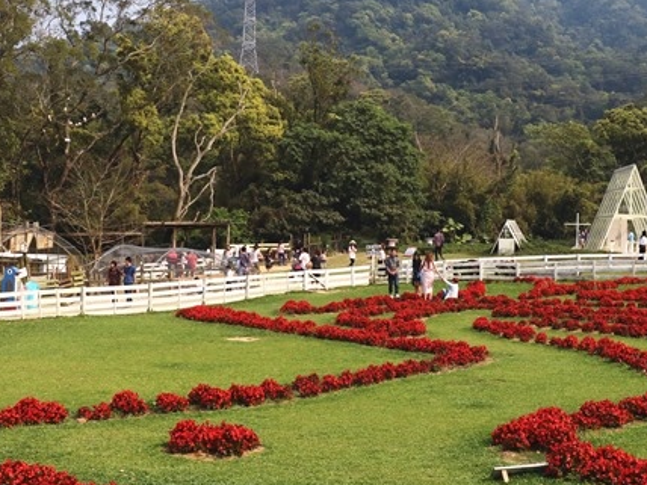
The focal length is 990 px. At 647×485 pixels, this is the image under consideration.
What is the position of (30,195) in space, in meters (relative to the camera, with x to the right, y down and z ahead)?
(-17.43, -2.82, 60.67)

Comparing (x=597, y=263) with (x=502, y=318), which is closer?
(x=502, y=318)

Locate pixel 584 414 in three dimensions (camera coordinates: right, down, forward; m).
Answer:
(3.29, 2.18, 12.35)

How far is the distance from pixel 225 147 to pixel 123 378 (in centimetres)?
5083

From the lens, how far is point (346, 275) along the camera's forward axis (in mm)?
38856

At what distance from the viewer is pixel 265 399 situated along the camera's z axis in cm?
1557

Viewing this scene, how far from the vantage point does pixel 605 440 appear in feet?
38.3

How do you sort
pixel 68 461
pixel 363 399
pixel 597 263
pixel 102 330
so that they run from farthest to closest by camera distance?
pixel 597 263 → pixel 102 330 → pixel 363 399 → pixel 68 461

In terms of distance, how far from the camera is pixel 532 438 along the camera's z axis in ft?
36.2

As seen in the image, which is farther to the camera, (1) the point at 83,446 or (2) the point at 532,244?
(2) the point at 532,244

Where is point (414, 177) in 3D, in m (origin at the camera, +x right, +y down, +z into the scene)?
(6.23, -4.43, 67.20)

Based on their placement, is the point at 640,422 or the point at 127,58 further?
the point at 127,58

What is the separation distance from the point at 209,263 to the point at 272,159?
874 inches

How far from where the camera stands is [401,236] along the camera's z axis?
65492 mm

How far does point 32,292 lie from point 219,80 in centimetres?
3568

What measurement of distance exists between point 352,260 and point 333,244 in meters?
19.9

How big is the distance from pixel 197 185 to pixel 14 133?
1671cm

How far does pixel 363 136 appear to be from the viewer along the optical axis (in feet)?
219

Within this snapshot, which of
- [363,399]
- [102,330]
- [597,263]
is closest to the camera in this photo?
[363,399]

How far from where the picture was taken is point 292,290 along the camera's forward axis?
1466 inches

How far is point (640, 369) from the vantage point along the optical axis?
17882 mm

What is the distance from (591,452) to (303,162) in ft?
188

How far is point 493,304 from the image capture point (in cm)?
2955
